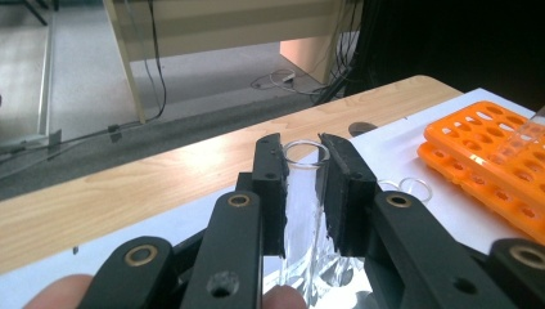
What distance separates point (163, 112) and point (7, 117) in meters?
0.784

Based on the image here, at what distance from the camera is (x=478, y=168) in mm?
254

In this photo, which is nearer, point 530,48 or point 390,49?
point 530,48

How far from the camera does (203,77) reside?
6.224 feet

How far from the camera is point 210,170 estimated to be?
31.6cm

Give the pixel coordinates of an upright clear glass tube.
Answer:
[300, 198]

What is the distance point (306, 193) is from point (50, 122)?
180.5 centimetres

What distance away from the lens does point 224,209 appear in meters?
0.070

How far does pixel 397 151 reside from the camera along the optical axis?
0.331 m

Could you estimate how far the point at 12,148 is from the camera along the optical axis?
4.241 ft

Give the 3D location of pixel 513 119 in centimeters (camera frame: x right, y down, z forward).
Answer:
(27.1, -4.0, 31.1)

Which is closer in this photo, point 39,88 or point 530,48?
point 530,48

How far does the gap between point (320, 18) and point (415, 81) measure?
123.5cm

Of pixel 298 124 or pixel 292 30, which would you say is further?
pixel 292 30

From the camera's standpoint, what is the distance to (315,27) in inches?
62.93

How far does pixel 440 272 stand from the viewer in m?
0.050

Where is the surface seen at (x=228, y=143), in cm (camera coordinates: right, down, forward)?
(-5.6, -1.4, 35.4)

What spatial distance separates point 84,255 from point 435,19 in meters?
1.351
